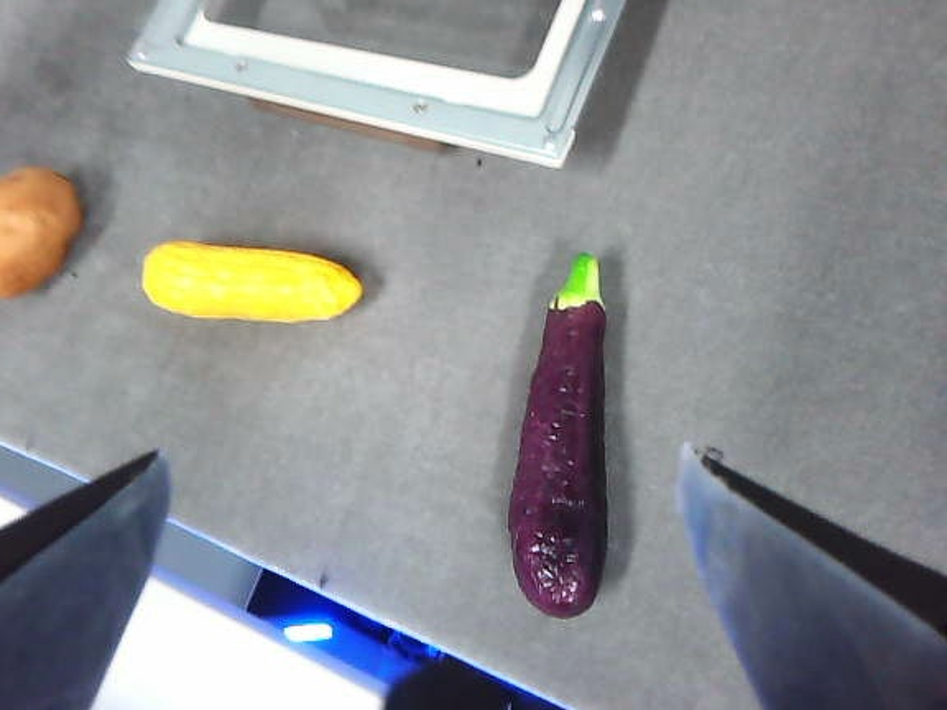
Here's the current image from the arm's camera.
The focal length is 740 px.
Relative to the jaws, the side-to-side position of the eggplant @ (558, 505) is 57 millimetres to the right.
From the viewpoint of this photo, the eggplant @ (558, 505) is 336 millimetres away.
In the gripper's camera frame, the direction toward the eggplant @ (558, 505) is down.
